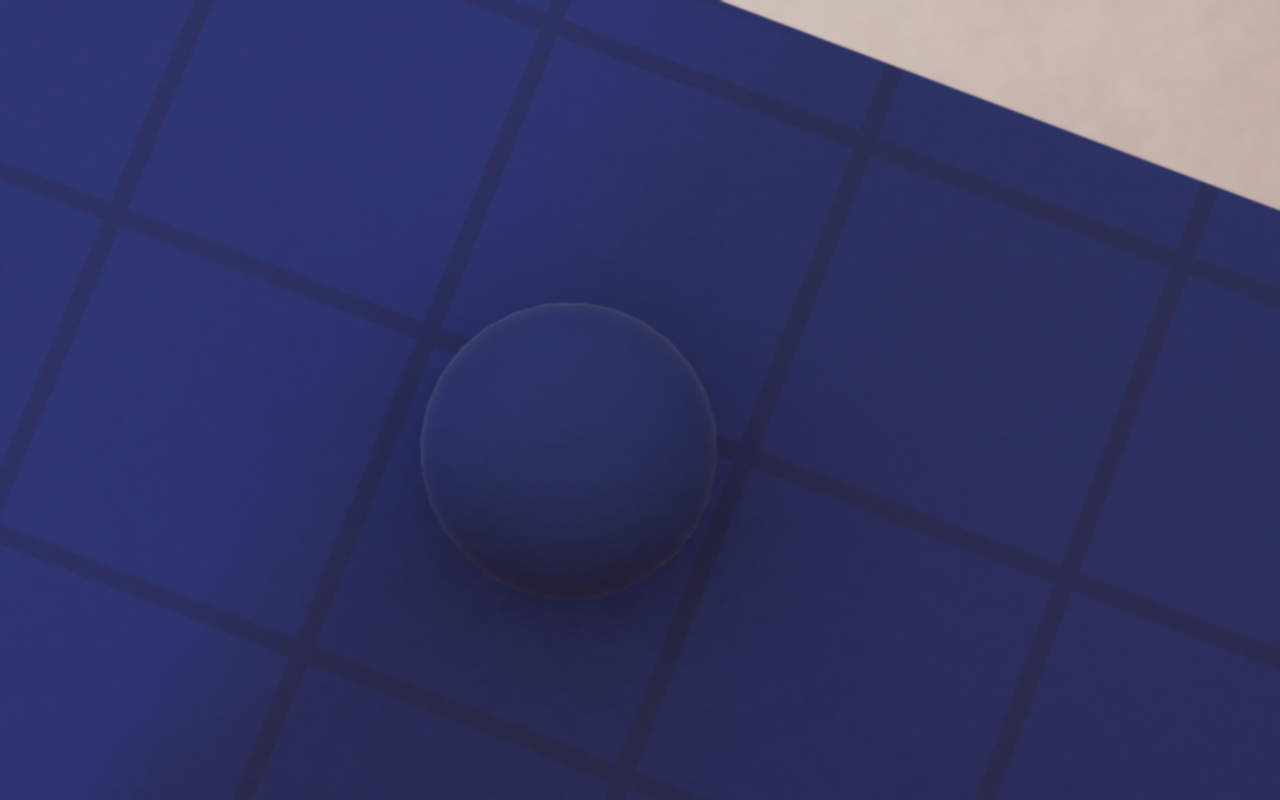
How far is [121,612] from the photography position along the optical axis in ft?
1.316

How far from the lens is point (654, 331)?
0.382 metres

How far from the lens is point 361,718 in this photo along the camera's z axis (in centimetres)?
39.9

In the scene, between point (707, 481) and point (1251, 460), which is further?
point (1251, 460)

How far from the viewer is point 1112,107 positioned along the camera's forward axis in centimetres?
103.7

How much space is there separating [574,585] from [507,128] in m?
0.073

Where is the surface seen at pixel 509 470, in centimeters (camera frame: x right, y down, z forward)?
(-1.7, 0.9, 36.5)

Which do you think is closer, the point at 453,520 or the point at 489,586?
the point at 453,520

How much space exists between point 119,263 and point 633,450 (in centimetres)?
8.8

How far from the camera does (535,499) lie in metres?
0.365

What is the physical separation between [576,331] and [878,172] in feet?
0.200

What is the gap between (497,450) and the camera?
366mm

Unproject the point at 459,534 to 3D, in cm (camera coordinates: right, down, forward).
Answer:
(-2.4, 1.8, 37.5)

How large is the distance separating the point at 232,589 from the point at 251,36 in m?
0.080

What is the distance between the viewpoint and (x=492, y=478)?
0.366 m

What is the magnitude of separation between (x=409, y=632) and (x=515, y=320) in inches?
2.04

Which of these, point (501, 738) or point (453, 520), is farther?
point (501, 738)

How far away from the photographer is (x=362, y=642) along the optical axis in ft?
1.314

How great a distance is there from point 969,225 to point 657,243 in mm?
45

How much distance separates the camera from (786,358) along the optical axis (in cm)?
40.5

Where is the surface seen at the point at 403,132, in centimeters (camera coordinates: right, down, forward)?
(-3.4, -3.8, 41.0)
